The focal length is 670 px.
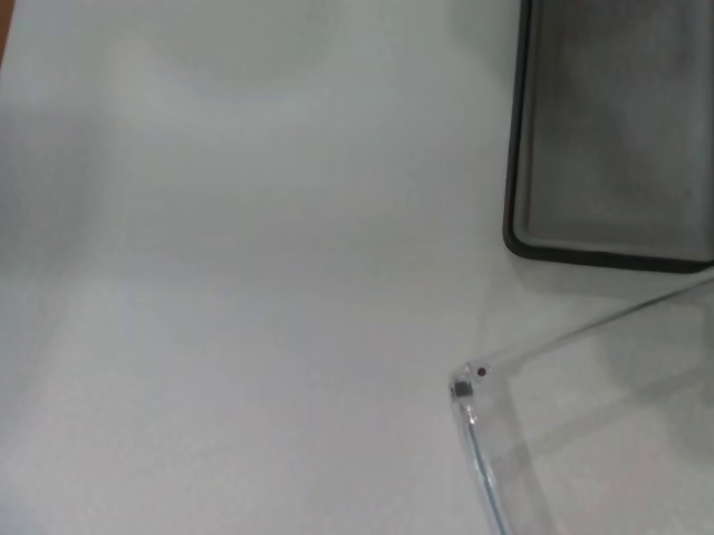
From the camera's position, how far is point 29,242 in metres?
0.244

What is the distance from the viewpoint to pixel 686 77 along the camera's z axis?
242 millimetres

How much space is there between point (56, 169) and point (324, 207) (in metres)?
0.099

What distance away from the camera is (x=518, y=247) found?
236 mm

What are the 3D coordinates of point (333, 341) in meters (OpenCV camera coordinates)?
(-0.011, 0.025, 0.234)

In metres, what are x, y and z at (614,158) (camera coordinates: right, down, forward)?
(0.087, -0.039, 0.237)

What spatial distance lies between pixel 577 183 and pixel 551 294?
1.57 inches

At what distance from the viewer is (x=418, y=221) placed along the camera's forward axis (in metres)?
0.242

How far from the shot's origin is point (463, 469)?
22.4 cm

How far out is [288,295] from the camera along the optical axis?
0.238 m

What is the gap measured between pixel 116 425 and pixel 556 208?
6.57 inches

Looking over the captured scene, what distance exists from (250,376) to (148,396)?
35 mm

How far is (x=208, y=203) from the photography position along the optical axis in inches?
9.63

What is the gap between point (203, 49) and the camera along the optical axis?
0.841ft

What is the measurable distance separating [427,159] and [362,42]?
5.2 cm

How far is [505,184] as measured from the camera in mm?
243

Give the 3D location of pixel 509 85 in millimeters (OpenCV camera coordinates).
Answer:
(54, -68, 251)

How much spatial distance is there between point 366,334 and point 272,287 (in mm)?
37
